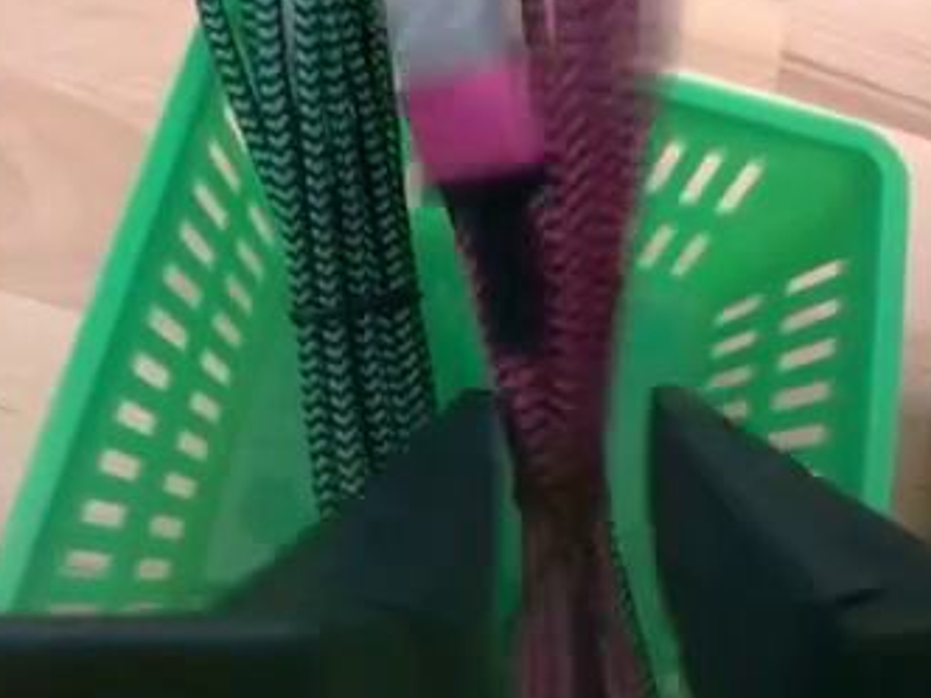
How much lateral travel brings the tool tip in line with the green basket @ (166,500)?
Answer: From here, 61 mm to the left.
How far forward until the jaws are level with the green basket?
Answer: It's 25 mm.
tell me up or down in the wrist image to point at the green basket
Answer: Looks like down.
